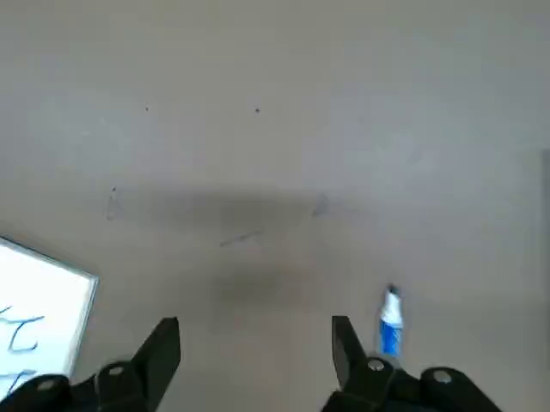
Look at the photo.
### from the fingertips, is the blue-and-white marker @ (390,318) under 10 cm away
nope

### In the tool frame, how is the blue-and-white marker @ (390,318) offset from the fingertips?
right 10.9 cm; down 5.9 cm; forward 13.2 cm

